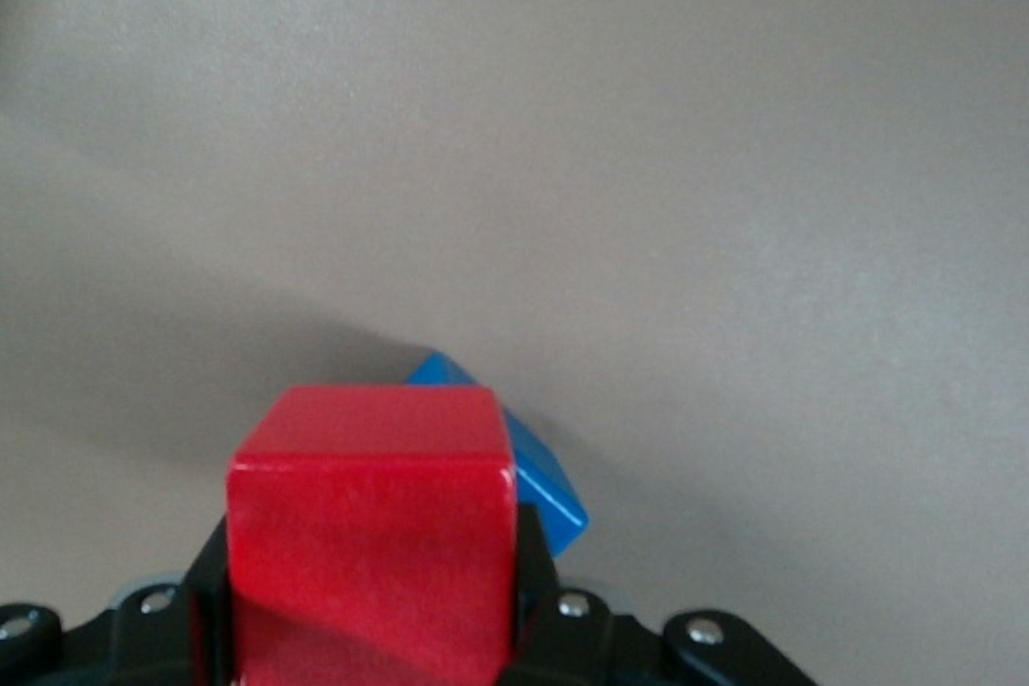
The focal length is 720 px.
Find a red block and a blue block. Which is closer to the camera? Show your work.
Red block: at (371, 493), depth ≈ 12.2 cm
Blue block: at (541, 483), depth ≈ 17.4 cm
Comparison: 12.2 < 17.4
Closer: red block
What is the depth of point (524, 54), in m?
0.208
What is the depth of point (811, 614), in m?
0.229
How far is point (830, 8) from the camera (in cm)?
20.9
